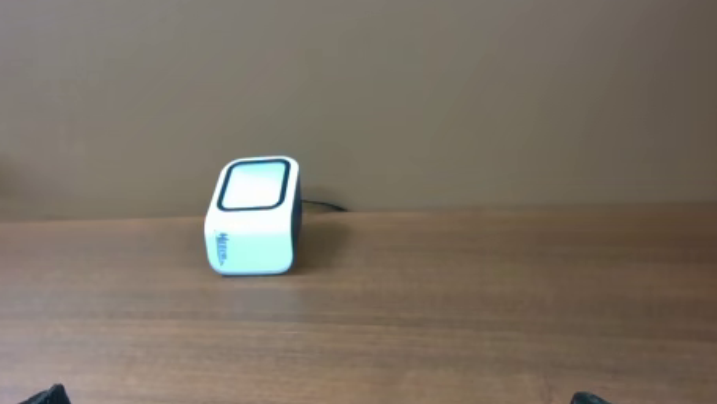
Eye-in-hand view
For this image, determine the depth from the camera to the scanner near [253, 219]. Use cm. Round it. Somewhere near 50 centimetres.
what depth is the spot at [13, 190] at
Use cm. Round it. It's about 68 centimetres away.
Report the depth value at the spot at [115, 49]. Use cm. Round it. 59 centimetres.
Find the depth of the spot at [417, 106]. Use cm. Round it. The depth is 59 centimetres.
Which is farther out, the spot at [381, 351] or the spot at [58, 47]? That would be the spot at [58, 47].
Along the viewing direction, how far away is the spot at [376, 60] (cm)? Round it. Roughly 57 centimetres from the viewpoint.
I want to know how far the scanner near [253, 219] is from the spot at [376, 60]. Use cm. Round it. It comes to 22 centimetres.
